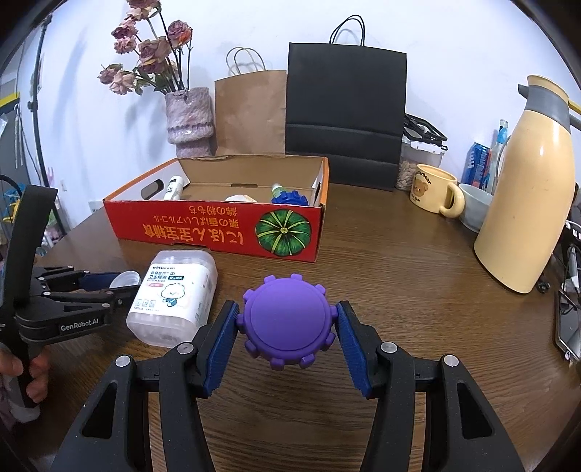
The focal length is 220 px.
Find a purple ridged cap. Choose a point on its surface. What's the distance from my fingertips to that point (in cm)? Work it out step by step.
Where the fingertips would meet: pixel (288, 308), depth ≈ 12.9 cm
Purple ridged cap: pixel (287, 318), depth ≈ 10.6 cm
Forward = object depth - fingertip depth = 10.6 - 12.9 = -2.3 cm
Right of the fingertips ≈ -0.1 cm
Down from the fingertips ≈ -0.1 cm
Total distance = √(forward² + right² + down²) = √((-2.3)² + (-0.1)² + (-0.1)²) = 2.3 cm
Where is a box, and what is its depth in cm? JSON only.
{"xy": [263, 228], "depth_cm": 23.0}
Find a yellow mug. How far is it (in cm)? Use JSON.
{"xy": [436, 192], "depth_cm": 34.8}
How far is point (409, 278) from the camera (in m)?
0.225
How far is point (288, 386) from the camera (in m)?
0.137
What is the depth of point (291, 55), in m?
0.338
